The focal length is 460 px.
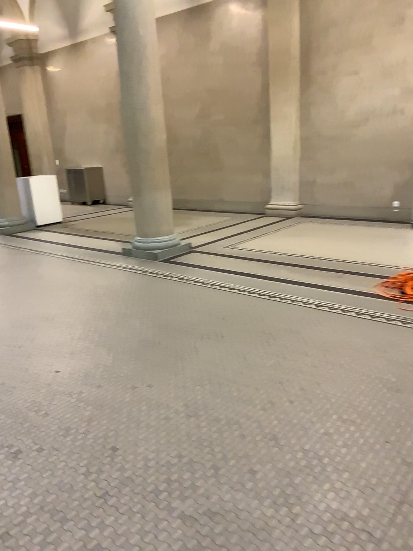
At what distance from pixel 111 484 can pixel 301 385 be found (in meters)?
1.31

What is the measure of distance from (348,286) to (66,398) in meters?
2.97

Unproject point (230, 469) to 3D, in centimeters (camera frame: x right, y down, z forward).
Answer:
(12, 94, 216)

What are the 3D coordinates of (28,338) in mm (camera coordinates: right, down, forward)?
(-1484, 572, 3822)

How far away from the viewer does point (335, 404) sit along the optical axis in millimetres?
2637

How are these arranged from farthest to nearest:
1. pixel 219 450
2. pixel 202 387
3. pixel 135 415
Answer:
pixel 202 387 → pixel 135 415 → pixel 219 450

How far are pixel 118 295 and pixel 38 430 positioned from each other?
7.67ft

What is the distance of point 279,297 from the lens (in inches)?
176

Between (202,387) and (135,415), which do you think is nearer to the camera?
(135,415)

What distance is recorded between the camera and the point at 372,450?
7.37 feet

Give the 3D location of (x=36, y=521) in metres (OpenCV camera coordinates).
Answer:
(-0.71, 1.05, 1.92)

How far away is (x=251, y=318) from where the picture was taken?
399 centimetres

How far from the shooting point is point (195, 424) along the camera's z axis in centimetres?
252

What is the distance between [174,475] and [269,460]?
459 millimetres

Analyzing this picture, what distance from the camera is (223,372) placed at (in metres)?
3.07

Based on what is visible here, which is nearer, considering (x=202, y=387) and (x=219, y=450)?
(x=219, y=450)

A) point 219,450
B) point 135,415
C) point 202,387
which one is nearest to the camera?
point 219,450

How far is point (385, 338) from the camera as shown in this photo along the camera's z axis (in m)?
3.46

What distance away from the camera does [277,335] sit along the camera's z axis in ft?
11.9

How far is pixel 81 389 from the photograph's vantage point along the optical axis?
2.94 meters

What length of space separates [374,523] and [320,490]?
249 mm

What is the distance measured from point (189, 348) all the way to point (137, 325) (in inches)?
27.5
